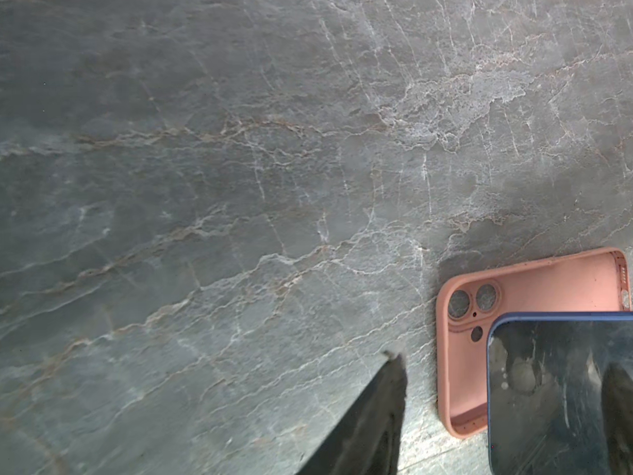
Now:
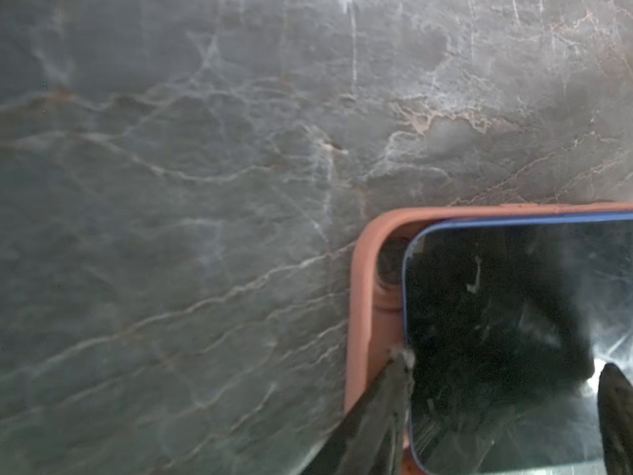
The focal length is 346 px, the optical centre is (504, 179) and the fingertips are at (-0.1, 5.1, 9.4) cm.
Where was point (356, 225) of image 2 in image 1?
[435, 287]
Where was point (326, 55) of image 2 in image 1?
[417, 203]
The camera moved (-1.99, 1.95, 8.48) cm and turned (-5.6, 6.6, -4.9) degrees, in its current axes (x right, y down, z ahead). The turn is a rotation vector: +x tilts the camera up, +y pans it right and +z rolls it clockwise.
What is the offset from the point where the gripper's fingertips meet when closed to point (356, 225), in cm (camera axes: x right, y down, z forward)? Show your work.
Match in image 1: (435, 287)
Lens distortion: small
Corrected for the turn = (435, 287) rotated by (5.6, -6.6, 4.9) degrees = (387, 246)
Parallax in x = 387 - 356 = 31 px
Pixels from centre = 387 - 504 = -117 px
Depth = (focal length · move right - pixels from centre · move ahead) / parallax = (346 · (-1.99) - (-117) · 8.48) / 31 = (-688.54 - (-992.16)) / 31 = 303.62 / 31 = 9.8 cm
Right of the camera = (x - centre x) · depth / focal length = (356 - 504) · 9.8 / 346 = -4.2 cm
Down from the camera = (y - centre y) · depth / focal length = (225 - 179) · 9.8 / 346 = 1.3 cm
Offset = (right, down, depth) - fingertips = (-4.2, 1.3, 9.8) - (-0.1, 5.1, 9.4) = (-4.1, -3.8, 0.4) cm
Between the fingers? no
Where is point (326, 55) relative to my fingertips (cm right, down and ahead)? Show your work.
Match in image 1: (417, 203)
Lens distortion: small, but non-square pixels can throw off triangulation
Depth by eye ≈ 8.9 cm
Right of the camera ≈ -4.6 cm
Down from the camera ≈ -3.0 cm
Offset = (right, down, depth) - fingertips = (-4.6, -3.0, 8.9) - (-0.1, 5.1, 9.4) = (-4.5, -8.1, -0.5) cm
Between the fingers? no
